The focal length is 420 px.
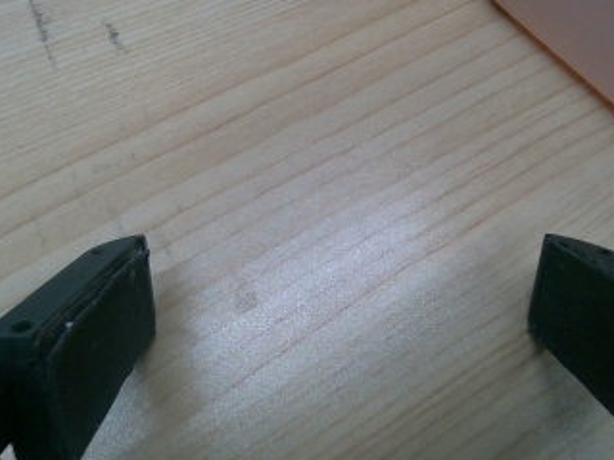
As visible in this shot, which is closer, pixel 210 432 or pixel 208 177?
pixel 210 432

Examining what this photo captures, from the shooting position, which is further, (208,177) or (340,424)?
(208,177)

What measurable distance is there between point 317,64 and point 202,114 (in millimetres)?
41

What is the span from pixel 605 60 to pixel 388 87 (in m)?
0.063

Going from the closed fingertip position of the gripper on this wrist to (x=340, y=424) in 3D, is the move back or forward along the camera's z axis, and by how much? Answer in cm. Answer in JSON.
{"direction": "back", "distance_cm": 1.8}

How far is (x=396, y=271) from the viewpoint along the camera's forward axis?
0.110 meters

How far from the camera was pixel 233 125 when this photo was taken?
0.412 ft

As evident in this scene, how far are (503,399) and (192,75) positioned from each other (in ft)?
0.416

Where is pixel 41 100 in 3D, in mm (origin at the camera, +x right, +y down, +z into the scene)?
(-83, -41, 128)

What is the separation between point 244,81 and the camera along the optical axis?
132mm

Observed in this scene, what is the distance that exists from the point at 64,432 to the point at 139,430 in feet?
0.130

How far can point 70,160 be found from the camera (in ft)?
0.392

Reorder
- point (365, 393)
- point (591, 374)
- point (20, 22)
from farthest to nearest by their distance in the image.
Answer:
point (20, 22), point (365, 393), point (591, 374)

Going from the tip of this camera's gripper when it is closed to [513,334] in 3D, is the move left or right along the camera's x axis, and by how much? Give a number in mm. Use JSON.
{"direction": "right", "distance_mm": 45}

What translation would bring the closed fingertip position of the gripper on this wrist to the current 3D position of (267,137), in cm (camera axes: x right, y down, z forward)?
(-1.8, -3.5, 1.0)

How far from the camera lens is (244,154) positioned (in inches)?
4.80

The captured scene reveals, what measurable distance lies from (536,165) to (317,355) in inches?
3.30

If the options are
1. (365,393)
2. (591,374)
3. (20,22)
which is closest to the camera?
(591,374)

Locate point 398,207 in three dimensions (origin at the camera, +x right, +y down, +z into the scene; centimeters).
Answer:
(2.5, -0.6, 11.7)

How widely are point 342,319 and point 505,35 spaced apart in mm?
112

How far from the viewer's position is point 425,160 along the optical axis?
0.123 metres

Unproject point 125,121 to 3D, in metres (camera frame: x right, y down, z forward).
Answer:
(-0.055, -0.033, 0.125)

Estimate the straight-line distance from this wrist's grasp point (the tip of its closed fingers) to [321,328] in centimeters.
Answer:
2.0

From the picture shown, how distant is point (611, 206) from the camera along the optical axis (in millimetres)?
118

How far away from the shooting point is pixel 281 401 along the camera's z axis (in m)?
0.097

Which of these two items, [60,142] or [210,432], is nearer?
[210,432]

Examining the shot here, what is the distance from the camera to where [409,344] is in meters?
0.103
